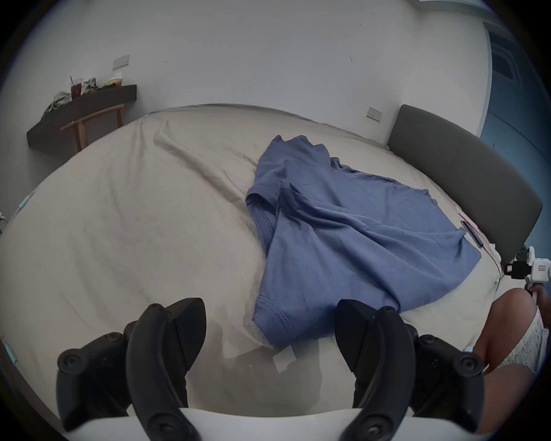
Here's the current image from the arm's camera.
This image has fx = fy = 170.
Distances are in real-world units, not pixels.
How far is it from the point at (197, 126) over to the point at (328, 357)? ~65.4cm.
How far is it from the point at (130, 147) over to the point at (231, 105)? ~99.7cm.
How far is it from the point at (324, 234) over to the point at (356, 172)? ~27.1cm.
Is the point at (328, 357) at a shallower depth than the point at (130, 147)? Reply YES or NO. YES.
